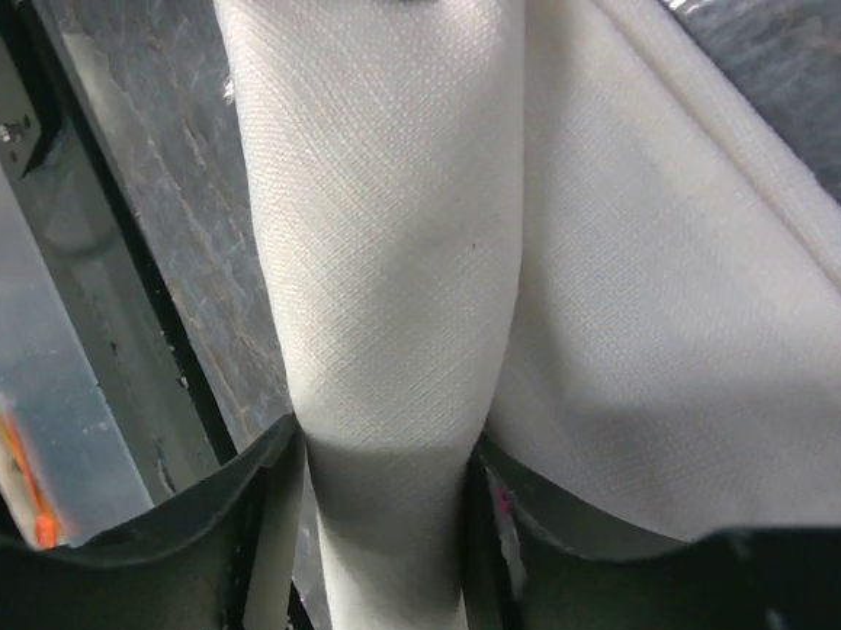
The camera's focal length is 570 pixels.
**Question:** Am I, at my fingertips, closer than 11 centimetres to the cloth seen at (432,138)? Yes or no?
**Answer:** yes

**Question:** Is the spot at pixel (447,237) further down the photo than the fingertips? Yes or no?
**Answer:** no

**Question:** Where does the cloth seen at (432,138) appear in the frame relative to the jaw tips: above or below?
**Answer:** above

